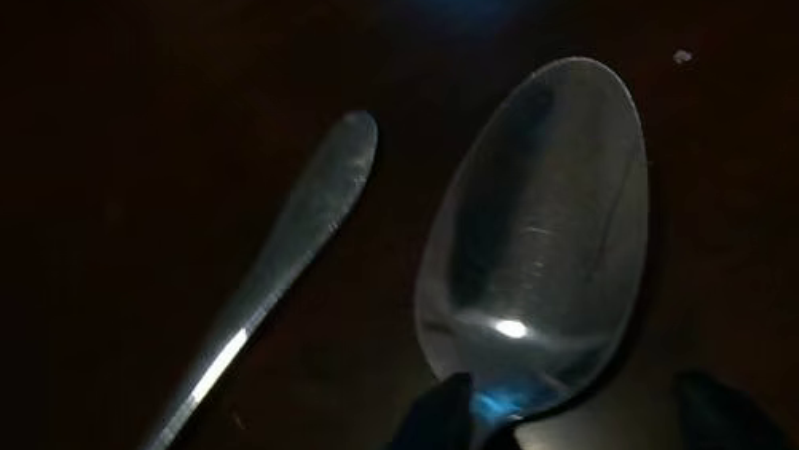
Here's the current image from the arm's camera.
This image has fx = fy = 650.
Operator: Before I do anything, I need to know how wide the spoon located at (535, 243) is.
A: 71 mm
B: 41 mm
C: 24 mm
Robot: B
